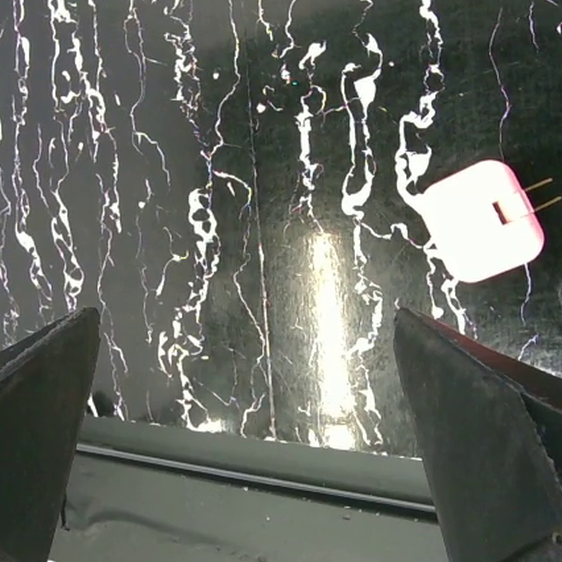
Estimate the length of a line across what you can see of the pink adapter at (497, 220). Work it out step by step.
Actual size ≈ 6.4 cm
Opposite edges: (472, 166), (518, 265)
Size in pixels = √((518 - 472)² + (265 - 166)²) = 109 px
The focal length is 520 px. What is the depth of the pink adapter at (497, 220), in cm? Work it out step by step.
Depth = focal length × actual size / size in pixels = 520 × 6.4 / 109 = 30.5 cm
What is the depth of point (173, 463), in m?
0.460
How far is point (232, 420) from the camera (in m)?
0.423
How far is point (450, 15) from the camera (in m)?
0.321
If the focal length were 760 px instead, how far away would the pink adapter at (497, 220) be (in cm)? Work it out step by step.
Depth = focal length × actual size / size in pixels = 760 × 6.4 / 109 = 44.6 cm
